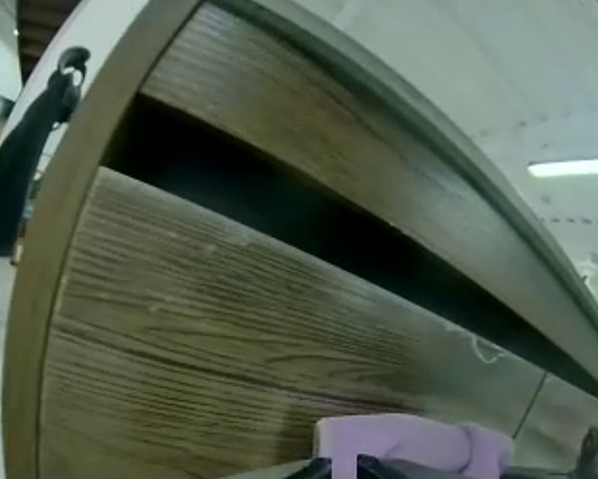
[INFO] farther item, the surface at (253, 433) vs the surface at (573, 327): the surface at (573, 327)
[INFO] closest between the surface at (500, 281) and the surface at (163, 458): the surface at (163, 458)
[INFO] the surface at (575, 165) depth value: 199.2 cm
